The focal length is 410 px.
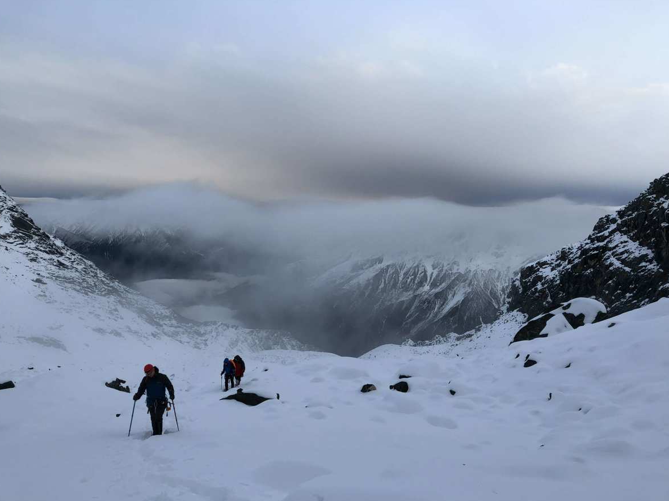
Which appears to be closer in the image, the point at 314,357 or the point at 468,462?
the point at 468,462

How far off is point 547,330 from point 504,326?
48409 mm

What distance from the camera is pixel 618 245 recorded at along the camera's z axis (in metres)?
68.0

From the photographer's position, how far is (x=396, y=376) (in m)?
18.8

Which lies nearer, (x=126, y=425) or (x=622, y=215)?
(x=126, y=425)

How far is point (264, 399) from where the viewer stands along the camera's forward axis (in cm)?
1553

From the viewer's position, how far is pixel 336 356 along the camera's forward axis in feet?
102

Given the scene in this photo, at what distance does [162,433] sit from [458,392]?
1044 centimetres

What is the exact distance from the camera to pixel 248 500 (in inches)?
264

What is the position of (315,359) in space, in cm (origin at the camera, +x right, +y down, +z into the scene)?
(-110, 620, 2329)

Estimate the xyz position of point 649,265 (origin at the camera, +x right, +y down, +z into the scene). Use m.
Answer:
(45.29, 2.16, 59.25)

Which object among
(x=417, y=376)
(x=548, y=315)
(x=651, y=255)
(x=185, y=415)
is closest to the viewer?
(x=185, y=415)

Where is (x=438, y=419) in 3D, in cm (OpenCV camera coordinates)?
(311, 503, 1223)

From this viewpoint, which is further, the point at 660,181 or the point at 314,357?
the point at 660,181

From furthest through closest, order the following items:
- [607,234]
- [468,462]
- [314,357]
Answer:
[607,234] > [314,357] > [468,462]

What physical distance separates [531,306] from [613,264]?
15.0m

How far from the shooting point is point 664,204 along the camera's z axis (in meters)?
59.4

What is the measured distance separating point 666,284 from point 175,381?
199 feet

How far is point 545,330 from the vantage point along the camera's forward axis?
2619 centimetres

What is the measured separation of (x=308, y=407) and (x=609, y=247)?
73.4 meters

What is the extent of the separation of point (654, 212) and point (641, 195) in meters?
6.84

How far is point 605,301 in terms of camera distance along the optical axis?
62499 mm

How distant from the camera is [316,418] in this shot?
12.6 meters
